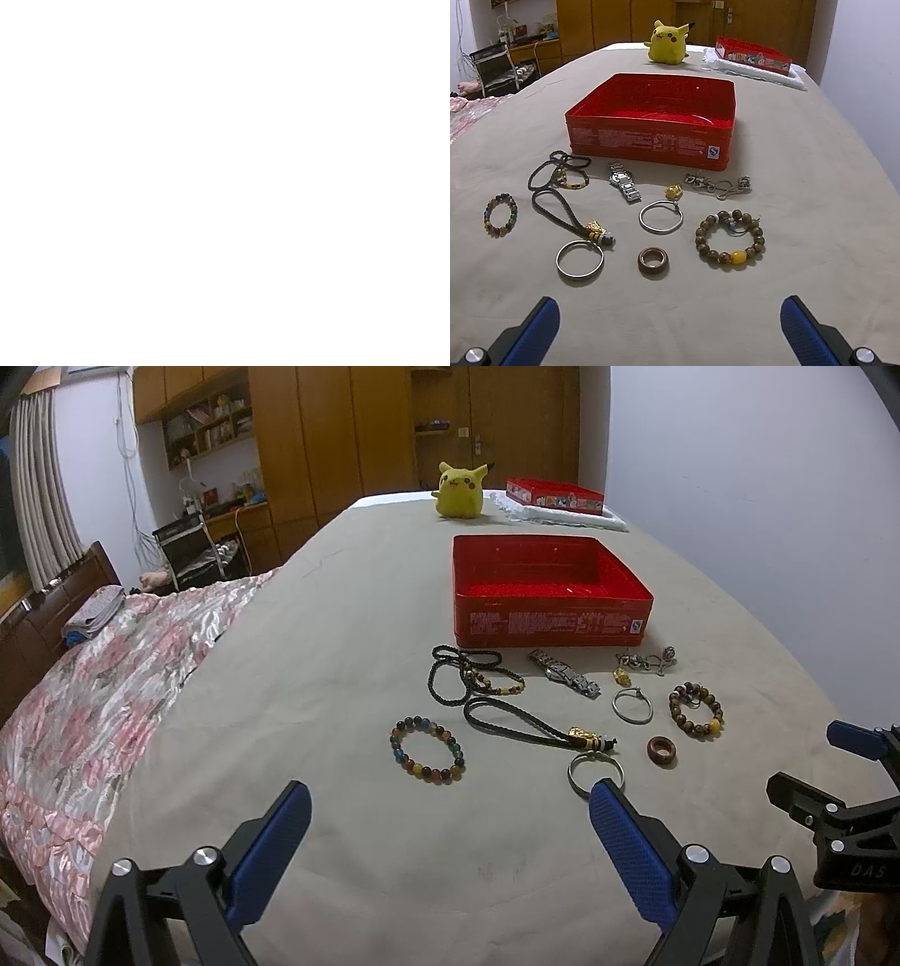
(1) Compared to point (656, 347), how much farther from the lens is the steel watch at (625, 187)?
A: 8.8cm
B: 3.2cm
C: 14.6cm
D: 5.3cm
Solution: C
(2) How much farther into the scene does point (562, 19) lie than the open red tin box at (652, 144)?
A: 353.2cm
B: 167.9cm
Solution: B
(3) What's the z-distance of the gold charm at (569, 214) from the camera?
A: 9.6cm
B: 29.9cm
C: 20.5cm
D: 14.0cm
Solution: B
(4) Estimate how far from the lens point (451, 307) is.
A: 18.8cm
B: 33.0cm
Solution: A
(5) Find which of point (760, 337) and point (579, 126) lies farther from the camera.
A: point (760, 337)
B: point (579, 126)
Solution: B
(6) Please report the distance between the lens and point (820, 71).
A: 69.6cm
B: 100.3cm
C: 144.4cm
D: 207.9cm
Solution: D
(7) What is the distance between point (760, 337) and the gold charm at (569, 214), measured point to point?
A: 24.5cm
B: 12.1cm
Solution: A
